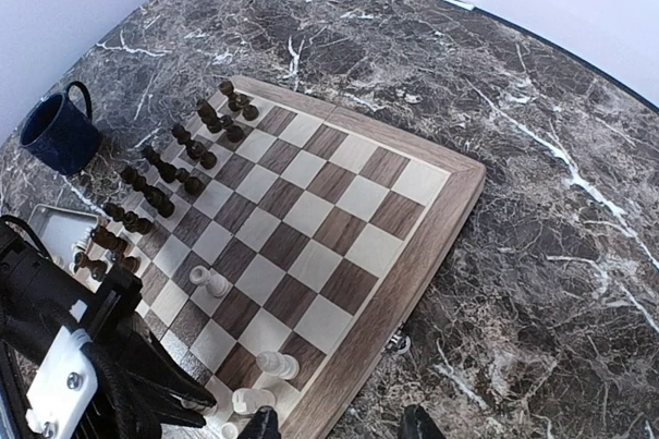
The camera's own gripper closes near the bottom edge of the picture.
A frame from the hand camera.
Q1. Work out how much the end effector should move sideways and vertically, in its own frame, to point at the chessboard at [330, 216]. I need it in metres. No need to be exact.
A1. 0.01 metres to the left / 0.02 metres down

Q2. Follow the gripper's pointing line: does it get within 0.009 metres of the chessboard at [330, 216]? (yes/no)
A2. no

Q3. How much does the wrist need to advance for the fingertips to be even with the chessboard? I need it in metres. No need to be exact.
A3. about 0.19 metres

